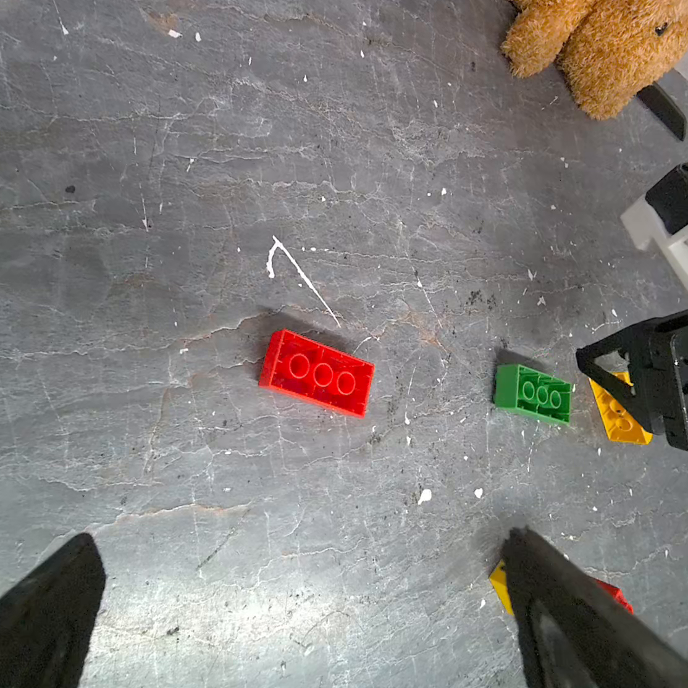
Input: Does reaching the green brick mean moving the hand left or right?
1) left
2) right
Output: 2) right
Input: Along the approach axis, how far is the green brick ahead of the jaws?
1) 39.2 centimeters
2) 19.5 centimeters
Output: 2) 19.5 centimeters
